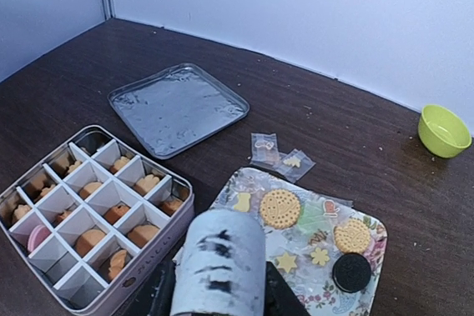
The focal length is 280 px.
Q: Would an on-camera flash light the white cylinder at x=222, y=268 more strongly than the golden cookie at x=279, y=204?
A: Yes
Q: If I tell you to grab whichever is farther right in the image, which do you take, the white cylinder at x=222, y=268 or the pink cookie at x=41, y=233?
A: The white cylinder
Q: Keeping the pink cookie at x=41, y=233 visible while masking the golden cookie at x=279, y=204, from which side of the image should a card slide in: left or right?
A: Right
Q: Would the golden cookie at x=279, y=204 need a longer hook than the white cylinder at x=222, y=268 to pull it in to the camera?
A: Yes
